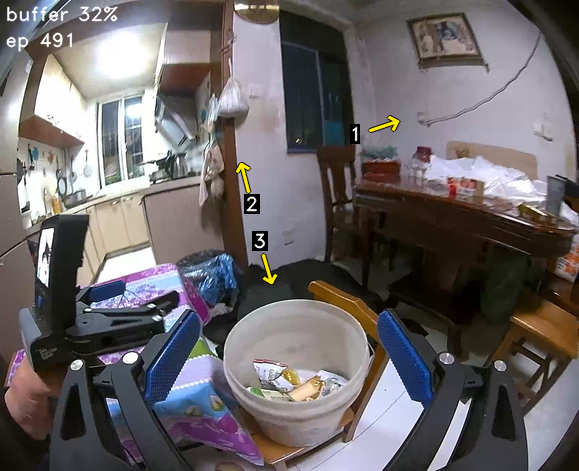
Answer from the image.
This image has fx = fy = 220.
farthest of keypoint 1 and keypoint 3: keypoint 1
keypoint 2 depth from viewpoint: 3.9 feet
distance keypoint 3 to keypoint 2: 2.3 feet
